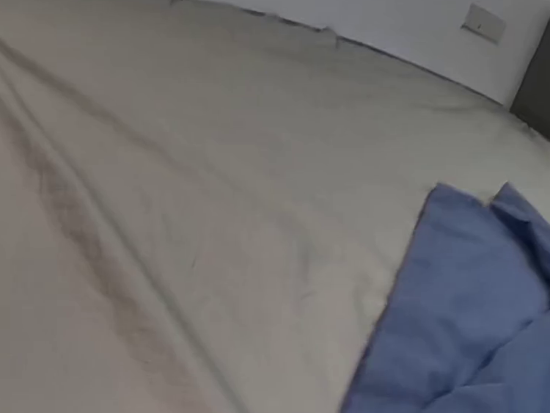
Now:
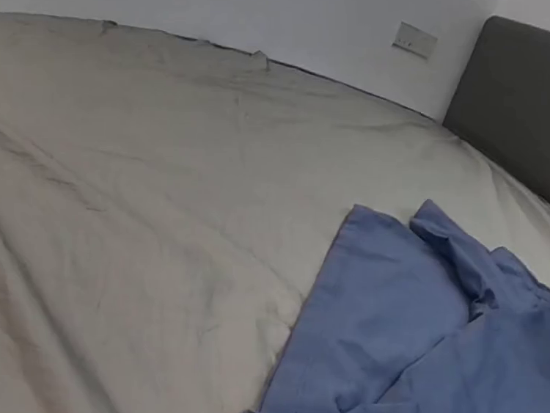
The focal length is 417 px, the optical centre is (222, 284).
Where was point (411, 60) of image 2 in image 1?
[480, 43]
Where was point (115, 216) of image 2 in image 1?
[205, 178]
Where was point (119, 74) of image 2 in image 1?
[193, 44]
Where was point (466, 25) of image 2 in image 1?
[534, 10]
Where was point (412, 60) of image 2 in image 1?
[481, 43]
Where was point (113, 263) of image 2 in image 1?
[206, 223]
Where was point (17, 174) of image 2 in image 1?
[100, 133]
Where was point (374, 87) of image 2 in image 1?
[442, 70]
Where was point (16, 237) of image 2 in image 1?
[104, 193]
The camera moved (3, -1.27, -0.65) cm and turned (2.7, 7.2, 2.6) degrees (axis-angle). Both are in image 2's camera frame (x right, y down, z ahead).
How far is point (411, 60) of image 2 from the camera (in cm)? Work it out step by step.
In image 1: (480, 43)
Lens distortion: too large to triangulate
Depth by eye: about 128.9 cm
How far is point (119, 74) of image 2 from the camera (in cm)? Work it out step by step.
In image 1: (193, 44)
Lens distortion: too large to triangulate
Depth by eye: about 68.4 cm
